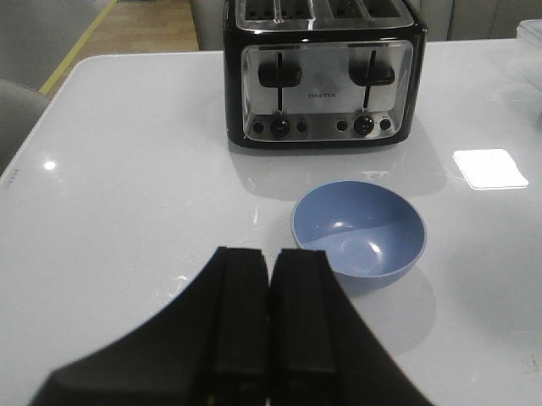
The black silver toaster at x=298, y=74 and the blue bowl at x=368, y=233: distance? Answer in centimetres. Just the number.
21.3
